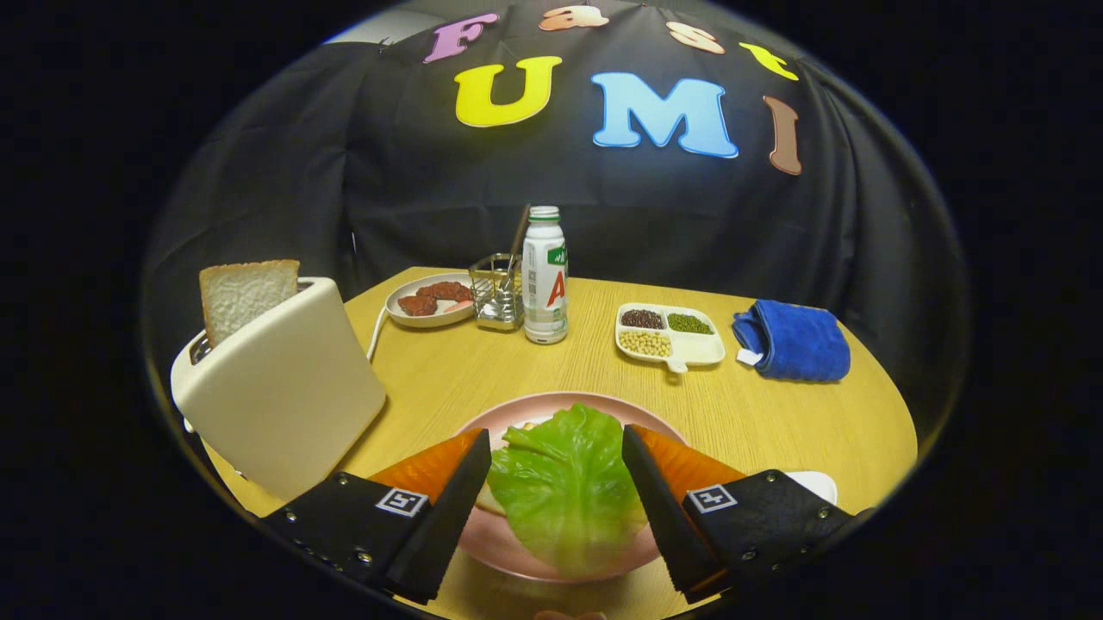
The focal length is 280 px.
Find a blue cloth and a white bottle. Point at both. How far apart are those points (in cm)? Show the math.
Blue cloth: pixel (790, 332), depth ≈ 29.2 cm
White bottle: pixel (545, 244), depth ≈ 30.6 cm
Offset in the image plane ≈ 35.3 cm
Depth offset = 30.6 − 29.2 = 1.4 cm
Total distance = √(offset in the image plane² + depth offset²) = √(35.3² + 1.4²) = 35.3 cm
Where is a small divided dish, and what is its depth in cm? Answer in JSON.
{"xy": [694, 347], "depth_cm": 34.9}
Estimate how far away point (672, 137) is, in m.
0.508
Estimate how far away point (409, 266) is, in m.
0.821
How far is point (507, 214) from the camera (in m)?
0.693
